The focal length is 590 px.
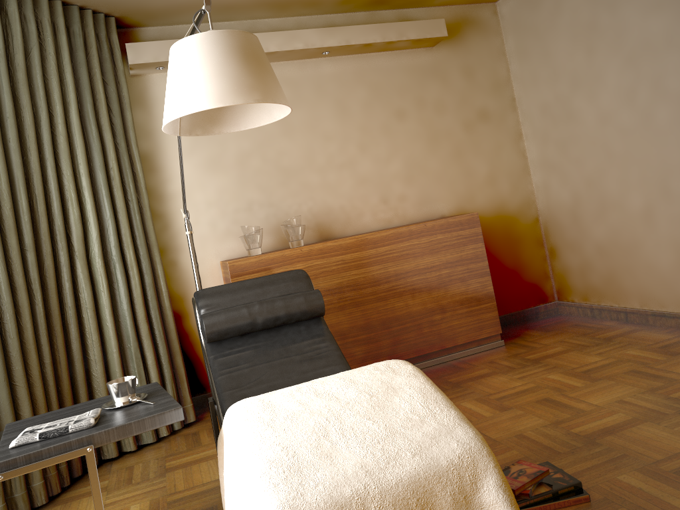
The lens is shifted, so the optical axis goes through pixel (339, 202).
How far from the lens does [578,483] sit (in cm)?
185

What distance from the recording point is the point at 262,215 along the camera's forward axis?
3908 millimetres

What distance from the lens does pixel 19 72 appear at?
2.91 meters

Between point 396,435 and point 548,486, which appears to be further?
point 548,486

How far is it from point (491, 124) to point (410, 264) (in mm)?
1455

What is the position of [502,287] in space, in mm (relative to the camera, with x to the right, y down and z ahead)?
(1217, 642, 4395)

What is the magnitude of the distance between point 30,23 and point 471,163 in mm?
2998

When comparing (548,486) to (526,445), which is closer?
(548,486)

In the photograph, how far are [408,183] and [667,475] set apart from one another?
2.64m

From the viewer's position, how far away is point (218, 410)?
2.36m

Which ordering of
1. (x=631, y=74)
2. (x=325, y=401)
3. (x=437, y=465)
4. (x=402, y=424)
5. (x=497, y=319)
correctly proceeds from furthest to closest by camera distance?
(x=497, y=319) > (x=631, y=74) > (x=325, y=401) > (x=402, y=424) > (x=437, y=465)

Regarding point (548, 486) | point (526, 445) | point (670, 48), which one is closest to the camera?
point (548, 486)

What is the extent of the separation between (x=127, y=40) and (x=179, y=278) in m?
1.56

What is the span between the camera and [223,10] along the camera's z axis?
12.4 ft

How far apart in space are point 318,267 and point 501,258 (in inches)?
63.2

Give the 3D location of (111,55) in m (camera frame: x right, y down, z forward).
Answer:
(-1.37, -0.88, 3.51)

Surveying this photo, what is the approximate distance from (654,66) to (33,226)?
136 inches

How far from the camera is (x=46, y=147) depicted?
2.99 metres

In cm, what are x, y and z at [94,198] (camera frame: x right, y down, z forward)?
(-135, -2, 322)

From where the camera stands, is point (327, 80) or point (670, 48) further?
point (327, 80)

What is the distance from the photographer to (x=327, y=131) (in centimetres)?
410

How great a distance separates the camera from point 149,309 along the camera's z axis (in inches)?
132

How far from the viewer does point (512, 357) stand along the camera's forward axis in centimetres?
355
